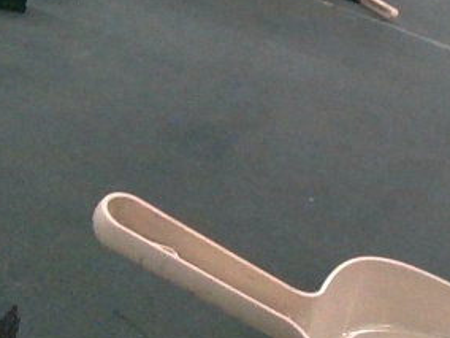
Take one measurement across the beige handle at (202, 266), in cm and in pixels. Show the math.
Physical span ≈ 12.9 cm
Opposite edges: (98, 208), (303, 323)
Span in the image = √((303 − 98)² + (323 − 208)²) = 235 px
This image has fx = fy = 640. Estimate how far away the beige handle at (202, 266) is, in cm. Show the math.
Depth = focal length × physical span ÷ span in the image = 640 × 12.9 ÷ 235 = 35.1 cm
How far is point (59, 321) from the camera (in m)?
0.38
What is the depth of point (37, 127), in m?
0.59
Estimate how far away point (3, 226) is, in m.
0.45
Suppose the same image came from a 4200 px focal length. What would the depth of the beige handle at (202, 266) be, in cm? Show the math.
Depth = focal length × physical span ÷ span in the image = 4200 × 12.9 ÷ 235 = 230.6 cm
